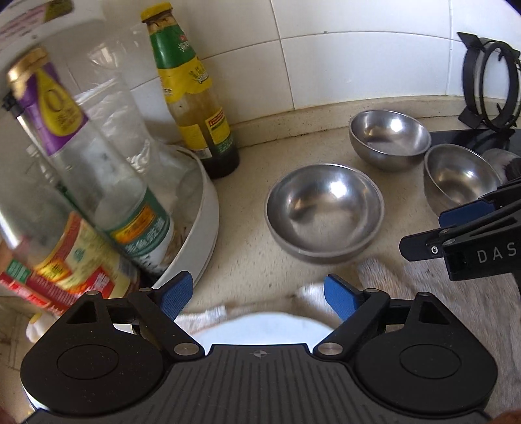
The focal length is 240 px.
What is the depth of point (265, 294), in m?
0.235
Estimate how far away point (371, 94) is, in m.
0.346
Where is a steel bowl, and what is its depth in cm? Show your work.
Pixel: (324, 212)
Edge pixels: (264, 213), (384, 213)
Apparent size = 384 - 264 = 120 px
Physical size ≈ 11.3 cm
Depth = focal length · physical size / apparent size = 240 · 11.3 / 120 = 22.6 cm
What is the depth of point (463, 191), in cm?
21.7
